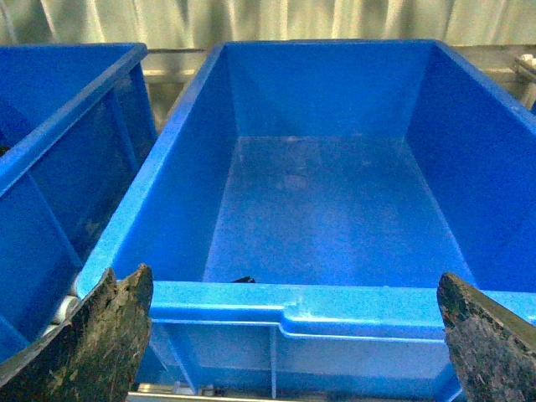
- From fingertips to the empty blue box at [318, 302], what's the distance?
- 2.7 in
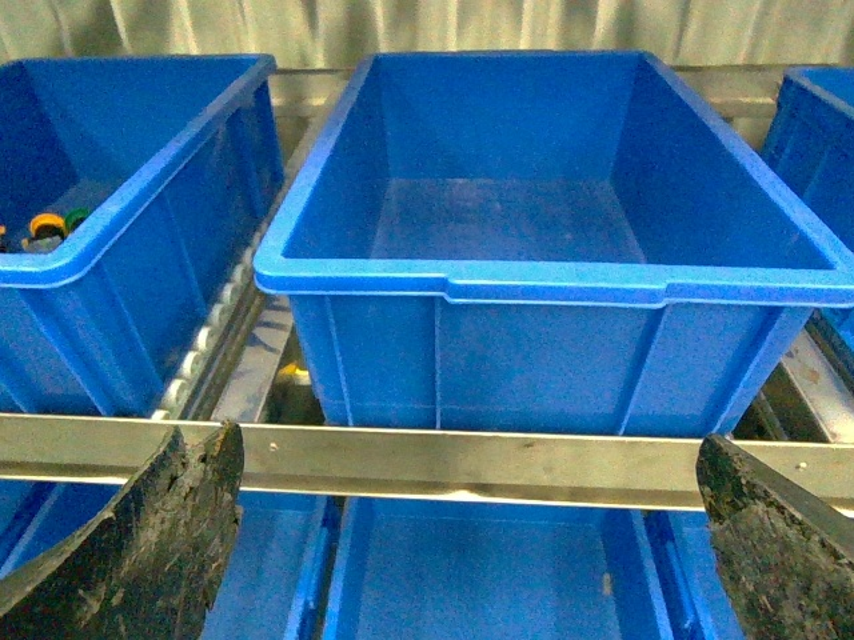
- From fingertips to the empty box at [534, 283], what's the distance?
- 8.0 in
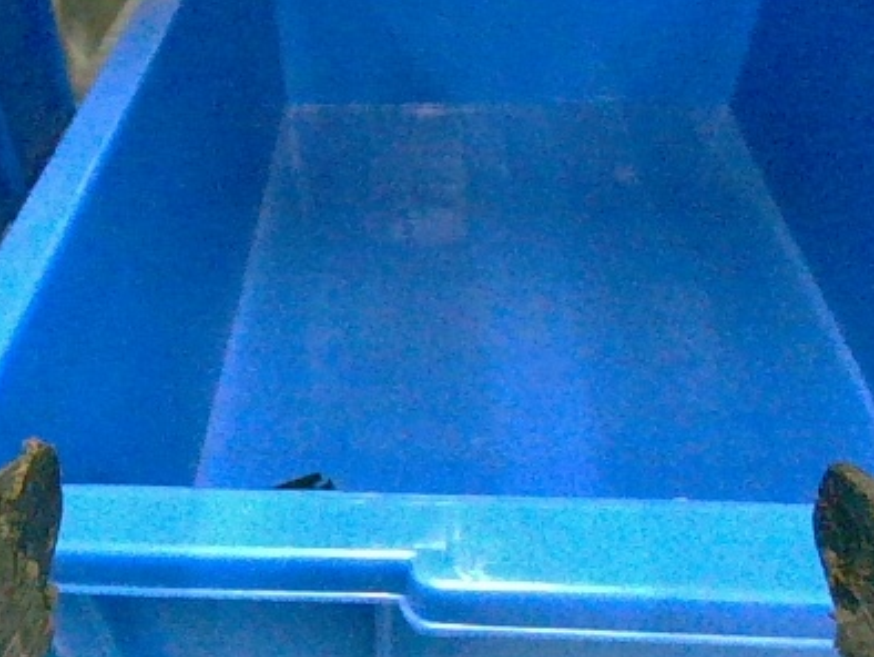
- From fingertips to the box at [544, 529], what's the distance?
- 2.9 in
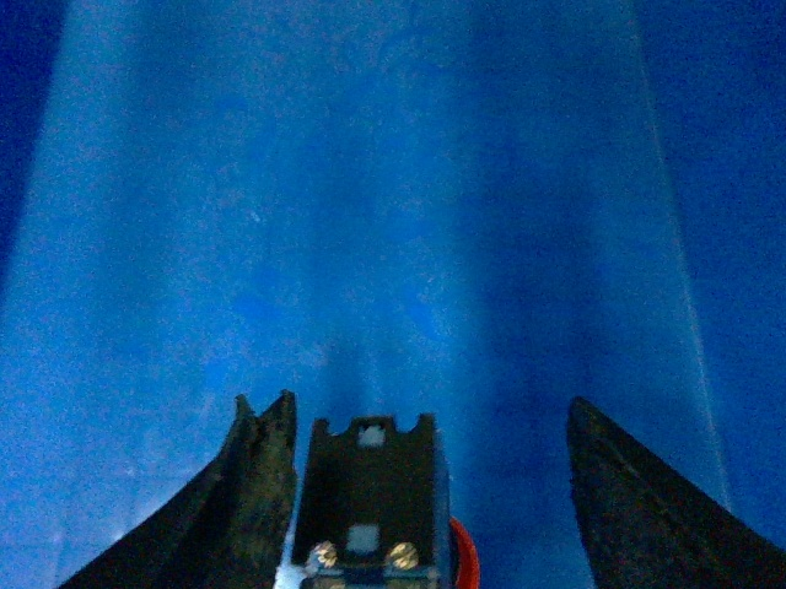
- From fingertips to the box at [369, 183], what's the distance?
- 6.8 in
